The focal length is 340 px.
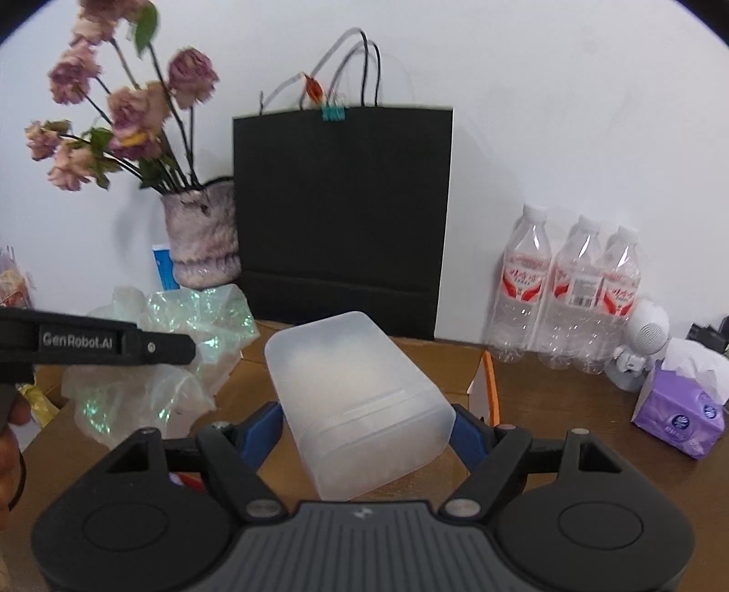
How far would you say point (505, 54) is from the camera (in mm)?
293

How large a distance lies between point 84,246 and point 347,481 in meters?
1.01

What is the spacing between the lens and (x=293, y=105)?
1.293 feet

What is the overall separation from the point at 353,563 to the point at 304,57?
1.734 ft

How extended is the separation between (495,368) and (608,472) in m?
0.41

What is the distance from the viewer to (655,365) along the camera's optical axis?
344 millimetres

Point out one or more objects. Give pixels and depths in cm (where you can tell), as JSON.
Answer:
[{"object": "purple tissue pack", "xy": [679, 413]}, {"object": "black paper bag", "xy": [342, 214], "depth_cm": 35.1}, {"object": "small white round gadget", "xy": [643, 346], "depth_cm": 37.2}, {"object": "frosted plastic container", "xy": [355, 391], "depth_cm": 12.4}]

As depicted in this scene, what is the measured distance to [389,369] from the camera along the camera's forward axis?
0.14 metres

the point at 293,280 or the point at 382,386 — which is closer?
the point at 382,386

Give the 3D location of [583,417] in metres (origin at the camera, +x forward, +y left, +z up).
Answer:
(0.366, -0.287, -0.116)

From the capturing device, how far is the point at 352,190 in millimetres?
335

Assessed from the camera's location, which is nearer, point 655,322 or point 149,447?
point 149,447

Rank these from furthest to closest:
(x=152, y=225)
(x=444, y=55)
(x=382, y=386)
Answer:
1. (x=152, y=225)
2. (x=444, y=55)
3. (x=382, y=386)

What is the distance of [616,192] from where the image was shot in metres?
0.34

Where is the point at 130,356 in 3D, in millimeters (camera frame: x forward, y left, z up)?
(119, 100, -12)

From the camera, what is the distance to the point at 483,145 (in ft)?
1.22

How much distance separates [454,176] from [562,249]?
17.6cm

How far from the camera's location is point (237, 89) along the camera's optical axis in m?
0.40
